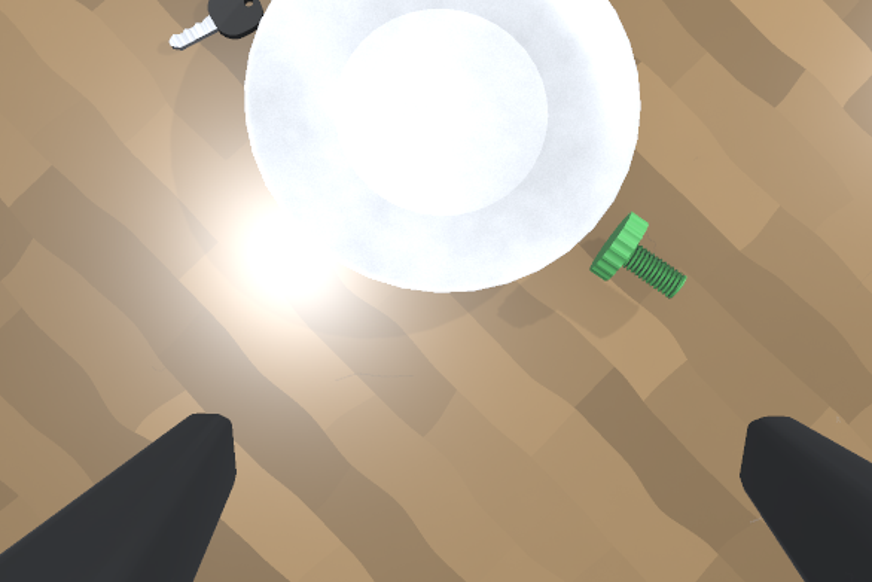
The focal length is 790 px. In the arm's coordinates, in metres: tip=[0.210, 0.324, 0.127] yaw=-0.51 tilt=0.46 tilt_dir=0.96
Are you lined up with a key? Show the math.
Key: at (222, 21)
Spot straight below the gripper: (426, 438)
Offset right in the image ≈ -0.088 m
Offset up in the image ≈ 0.176 m
Image right, in the arm's axes = (cos(yaw), sin(yaw)) = (cos(-0.51), sin(-0.51)) = (0.873, -0.488)
Image up, in the arm's axes = (-sin(yaw), cos(yaw)) = (0.488, 0.873)
Move = offset right × image right + offset up × image up = -0.088 × (0.873, -0.488) + 0.176 × (0.488, 0.873) = (0.009, 0.197) m
New position = tip + move = (0.210, 0.324) + (0.009, 0.197) = (0.219, 0.521) m
Length of the move = √(0.009² + 0.197²) = 0.197 m
Lined up (within 0.02 m)? 0.197 ≥ 0.02, so no
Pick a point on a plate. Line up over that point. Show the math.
Plate: at (442, 131)
Spot straight below the gripper: (426, 438)
Offset right in the image ≈ 0.006 m
Offset up in the image ≈ 0.131 m
Image right, in the arm's axes = (cos(yaw), sin(yaw)) = (cos(-0.51), sin(-0.51)) = (0.873, -0.488)
Image up, in the arm's axes = (-sin(yaw), cos(yaw)) = (0.488, 0.873)
Move = offset right × image right + offset up × image up = 0.006 × (0.873, -0.488) + 0.131 × (0.488, 0.873) = (0.069, 0.111) m
New position = tip + move = (0.210, 0.324) + (0.069, 0.111) = (0.279, 0.435) m
Length of the move = √(0.069² + 0.111²) = 0.131 m
Already lined up (within 0.02 m)? 0.131 ≥ 0.02, so no
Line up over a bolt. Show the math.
Bolt: at (636, 258)
Spot straight below the gripper: (426, 438)
Offset right in the image ≈ 0.084 m
Offset up in the image ≈ 0.073 m
Image right, in the arm's axes = (cos(yaw), sin(yaw)) = (cos(-0.51), sin(-0.51)) = (0.873, -0.488)
Image up, in the arm's axes = (-sin(yaw), cos(yaw)) = (0.488, 0.873)
Move = offset right × image right + offset up × image up = 0.084 × (0.873, -0.488) + 0.073 × (0.488, 0.873) = (0.109, 0.023) m
New position = tip + move = (0.210, 0.324) + (0.109, 0.023) = (0.319, 0.347) m
Length of the move = √(0.109² + 0.023²) = 0.111 m
Already lined up (within 0.02 m)? 0.111 ≥ 0.02, so no
